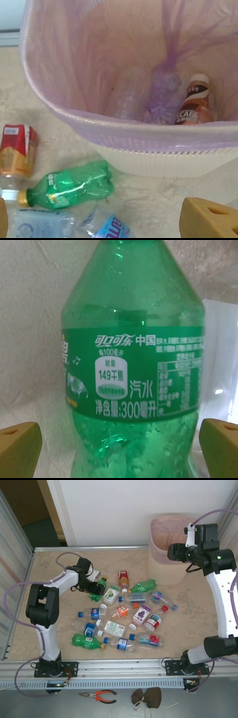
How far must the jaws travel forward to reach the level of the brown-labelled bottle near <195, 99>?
It's 326 millimetres.
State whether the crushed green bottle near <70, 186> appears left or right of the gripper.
Left for the crushed green bottle near <70, 186>.
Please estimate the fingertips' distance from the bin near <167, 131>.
The fingertips are 83 millimetres from the bin near <167, 131>.
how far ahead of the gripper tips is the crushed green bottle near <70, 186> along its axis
About 245 millimetres along the axis.
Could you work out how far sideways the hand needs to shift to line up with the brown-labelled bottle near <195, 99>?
Roughly 163 millimetres right for the brown-labelled bottle near <195, 99>.
